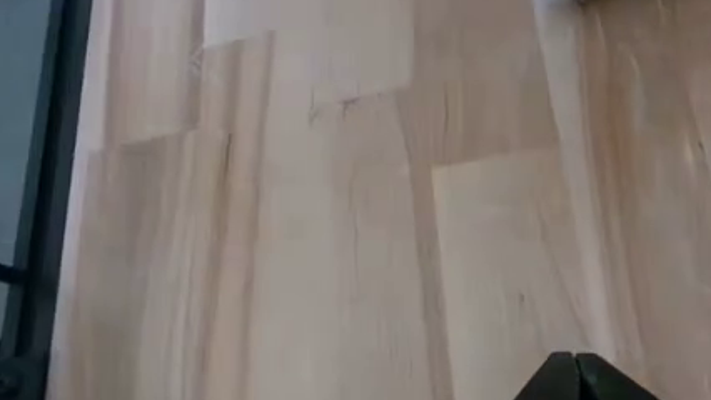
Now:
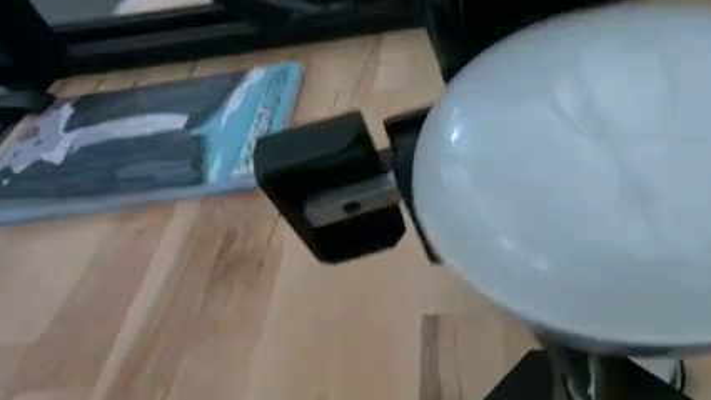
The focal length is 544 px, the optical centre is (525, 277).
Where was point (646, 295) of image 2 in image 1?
out of view
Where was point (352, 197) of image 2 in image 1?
out of view
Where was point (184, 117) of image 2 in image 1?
out of view
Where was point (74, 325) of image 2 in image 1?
[454, 53]
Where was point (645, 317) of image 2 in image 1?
out of view
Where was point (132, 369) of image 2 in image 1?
[609, 110]
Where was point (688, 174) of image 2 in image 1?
out of view
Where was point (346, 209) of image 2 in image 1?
out of view
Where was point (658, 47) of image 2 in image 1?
out of view
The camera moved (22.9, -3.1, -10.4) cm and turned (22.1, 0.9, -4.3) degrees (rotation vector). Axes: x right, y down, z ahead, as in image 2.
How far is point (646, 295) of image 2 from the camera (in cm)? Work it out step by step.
Match in image 1: out of view, so can't triangulate
Depth ≈ 8.5 cm
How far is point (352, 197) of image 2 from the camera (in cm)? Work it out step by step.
Match in image 1: out of view, so can't triangulate
Depth ≈ 17.1 cm
